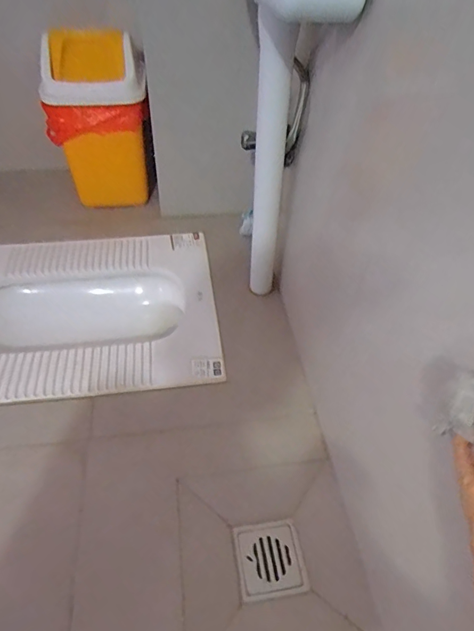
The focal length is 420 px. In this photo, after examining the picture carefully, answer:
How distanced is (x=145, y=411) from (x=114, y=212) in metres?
0.70

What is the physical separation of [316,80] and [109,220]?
768mm

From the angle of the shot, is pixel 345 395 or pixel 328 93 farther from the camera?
pixel 345 395

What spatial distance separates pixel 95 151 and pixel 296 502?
910 mm

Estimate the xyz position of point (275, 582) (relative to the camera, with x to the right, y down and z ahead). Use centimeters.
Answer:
(5.4, 37.0, 58.5)

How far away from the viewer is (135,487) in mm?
649

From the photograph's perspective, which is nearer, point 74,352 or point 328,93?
point 328,93

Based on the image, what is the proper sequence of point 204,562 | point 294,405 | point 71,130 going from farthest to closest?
point 71,130, point 294,405, point 204,562

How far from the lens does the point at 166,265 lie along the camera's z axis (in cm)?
104.5

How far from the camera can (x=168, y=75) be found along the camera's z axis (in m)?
0.93

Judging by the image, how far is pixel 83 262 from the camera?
103.1 centimetres

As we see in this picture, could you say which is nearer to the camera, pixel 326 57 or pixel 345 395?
pixel 326 57

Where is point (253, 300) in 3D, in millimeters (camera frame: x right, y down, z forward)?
(36, -34, 942)

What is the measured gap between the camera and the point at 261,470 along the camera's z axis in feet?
2.27

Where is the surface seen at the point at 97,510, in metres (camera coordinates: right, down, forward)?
(-0.207, 0.288, 0.623)

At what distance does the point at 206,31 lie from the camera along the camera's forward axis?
35.32 inches

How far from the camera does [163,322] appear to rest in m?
1.04

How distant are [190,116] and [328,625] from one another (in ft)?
3.37

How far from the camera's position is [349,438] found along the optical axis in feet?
2.36

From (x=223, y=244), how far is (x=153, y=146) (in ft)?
0.95

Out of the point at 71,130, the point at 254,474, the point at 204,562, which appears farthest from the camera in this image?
the point at 71,130

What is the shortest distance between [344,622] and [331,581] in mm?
48

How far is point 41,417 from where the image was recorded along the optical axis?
709mm
